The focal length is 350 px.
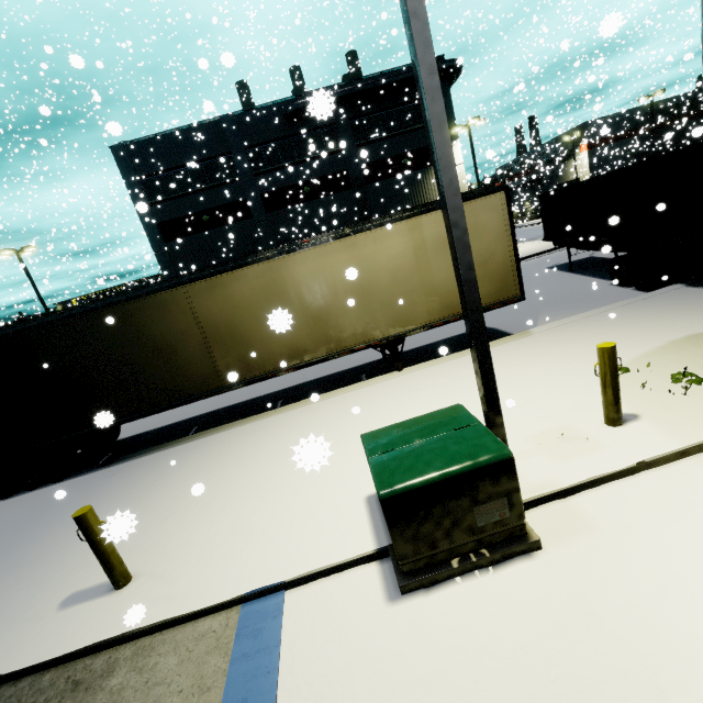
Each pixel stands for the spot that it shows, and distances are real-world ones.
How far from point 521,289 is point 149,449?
1003 cm

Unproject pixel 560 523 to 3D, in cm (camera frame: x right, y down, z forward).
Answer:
(225, 185, 378)

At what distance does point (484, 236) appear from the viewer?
8.28m

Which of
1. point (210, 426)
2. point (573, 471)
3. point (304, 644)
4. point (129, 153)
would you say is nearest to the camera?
point (304, 644)

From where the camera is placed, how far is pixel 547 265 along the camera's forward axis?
18938 millimetres

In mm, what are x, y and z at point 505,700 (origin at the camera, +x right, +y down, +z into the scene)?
(1116, 2521, 2541)

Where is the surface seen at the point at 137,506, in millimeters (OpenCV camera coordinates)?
(-3851, 2802, 6336)

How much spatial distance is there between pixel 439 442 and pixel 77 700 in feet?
14.3

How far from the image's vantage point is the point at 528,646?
9.25 ft

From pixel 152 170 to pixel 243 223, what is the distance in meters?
7.16

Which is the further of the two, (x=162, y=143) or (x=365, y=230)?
(x=162, y=143)

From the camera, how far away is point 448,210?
380 cm

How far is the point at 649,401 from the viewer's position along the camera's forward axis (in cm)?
508

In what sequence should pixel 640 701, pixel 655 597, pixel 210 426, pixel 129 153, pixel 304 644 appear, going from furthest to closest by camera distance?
pixel 129 153, pixel 210 426, pixel 304 644, pixel 655 597, pixel 640 701

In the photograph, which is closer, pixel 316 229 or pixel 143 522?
pixel 143 522

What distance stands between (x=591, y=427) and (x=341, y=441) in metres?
3.94

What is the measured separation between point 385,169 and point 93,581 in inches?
1146

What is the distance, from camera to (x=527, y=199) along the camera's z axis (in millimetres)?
62156

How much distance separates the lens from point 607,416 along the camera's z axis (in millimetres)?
4793

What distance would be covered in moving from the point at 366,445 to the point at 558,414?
3.24 meters

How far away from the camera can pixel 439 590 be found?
3.45 metres

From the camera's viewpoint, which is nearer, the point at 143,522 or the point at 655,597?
the point at 655,597

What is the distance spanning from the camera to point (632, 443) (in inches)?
173
